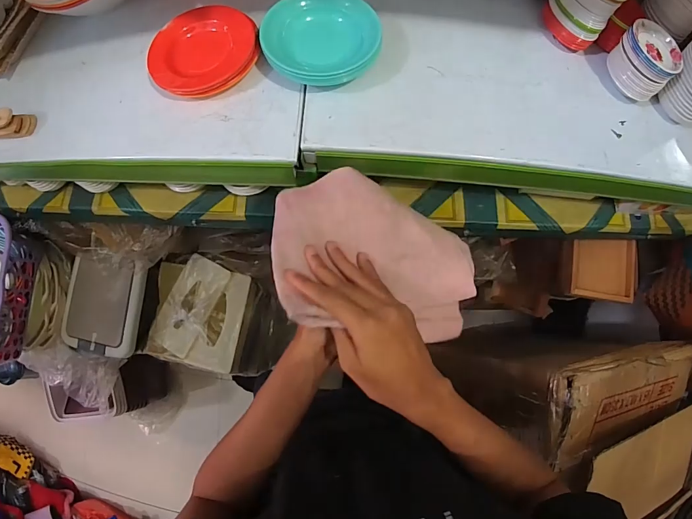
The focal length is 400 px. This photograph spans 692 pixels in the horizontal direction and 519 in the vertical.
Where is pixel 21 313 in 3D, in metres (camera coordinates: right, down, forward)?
(-0.624, 0.127, 0.596)

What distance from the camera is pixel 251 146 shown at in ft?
1.436

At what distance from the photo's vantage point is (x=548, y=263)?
0.841 metres

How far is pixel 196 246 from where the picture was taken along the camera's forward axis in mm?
820

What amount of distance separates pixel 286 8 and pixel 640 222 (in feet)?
2.162

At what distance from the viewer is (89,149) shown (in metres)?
0.427

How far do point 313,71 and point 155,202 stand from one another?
0.307m

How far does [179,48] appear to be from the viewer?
1.387 ft

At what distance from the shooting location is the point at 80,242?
0.757 metres

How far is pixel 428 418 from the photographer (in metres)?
0.334

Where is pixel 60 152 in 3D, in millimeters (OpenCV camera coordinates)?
(-379, -135, 424)

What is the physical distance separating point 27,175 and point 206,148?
0.363 metres

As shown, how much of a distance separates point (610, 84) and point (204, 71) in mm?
578

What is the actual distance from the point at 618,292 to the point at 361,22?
74.1 cm

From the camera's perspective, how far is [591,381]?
1.655 feet

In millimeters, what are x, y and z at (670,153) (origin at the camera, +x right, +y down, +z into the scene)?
(499, -138, 446)

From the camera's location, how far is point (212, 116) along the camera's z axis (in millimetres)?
443
